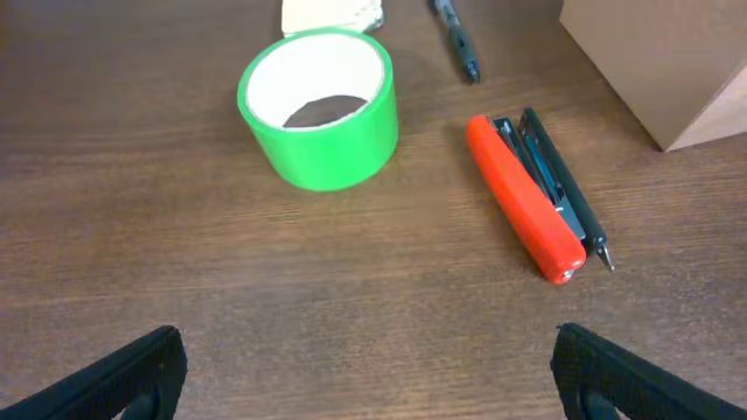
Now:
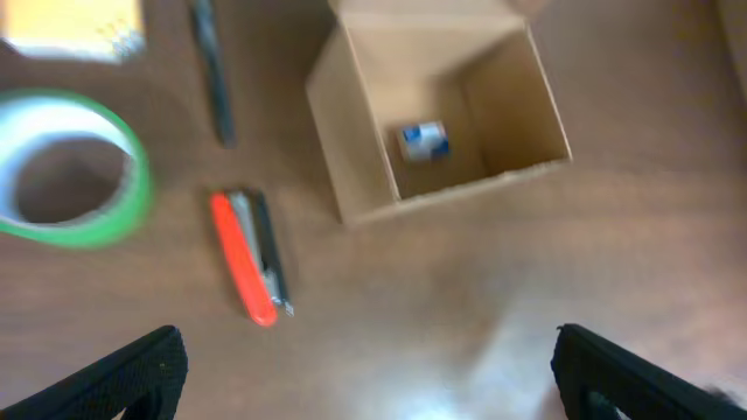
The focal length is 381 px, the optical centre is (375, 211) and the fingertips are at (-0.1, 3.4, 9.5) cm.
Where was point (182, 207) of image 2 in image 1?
[431, 147]
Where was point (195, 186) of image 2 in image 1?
[444, 126]
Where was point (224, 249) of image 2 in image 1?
[493, 180]
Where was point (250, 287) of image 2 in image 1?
[542, 222]
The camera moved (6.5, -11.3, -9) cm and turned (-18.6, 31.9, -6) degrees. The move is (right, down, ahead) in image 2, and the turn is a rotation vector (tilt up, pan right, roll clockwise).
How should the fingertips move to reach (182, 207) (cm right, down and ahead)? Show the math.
Match in image 1: (431, 147)
Lens distortion: small
Corrected for the turn = (431, 147) rotated by (18.6, -31.9, 6) degrees = (216, -12)
Parallax in y = -12 - 207 = -219 px
Pixels from centre = -12 - 211 = -223 px
Depth = (focal length × move down - pixels from centre × move ahead) / parallax = (381 × (-11.3) - (-223) × (-9)) / (-219) = (-4305.3 - 2007) / (-219) = -6312.3 / (-219) = 28.8 cm
Right of the camera ≈ -14.7 cm
Down from the camera ≈ -0.3 cm
From the fingertips = (right, down, depth) - fingertips = (-14.7, -0.3, 28.8) - (-0.1, 3.4, 9.5) = (-14.6, -3.7, 19.3) cm
Between the fingers? no
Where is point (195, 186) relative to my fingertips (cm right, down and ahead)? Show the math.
Match in image 1: (444, 126)
Lens distortion: small
Corrected for the turn = (444, 126) rotated by (18.6, -31.9, 6) degrees = (235, -35)
Parallax in y = -35 - 186 = -221 px
Pixels from centre = -35 - 211 = -246 px
Depth = (focal length × move down - pixels from centre × move ahead) / parallax = (381 × (-11.3) - (-246) × (-9)) / (-221) = (-4305.3 - 2214) / (-221) = -6519.3 / (-221) = 29.5 cm
Right of the camera ≈ -14.1 cm
Down from the camera ≈ -2.0 cm
From the fingertips = (right, down, depth) - fingertips = (-14.1, -2.0, 29.5) - (-0.1, 3.4, 9.5) = (-14.0, -5.4, 20.0) cm
Between the fingers? no
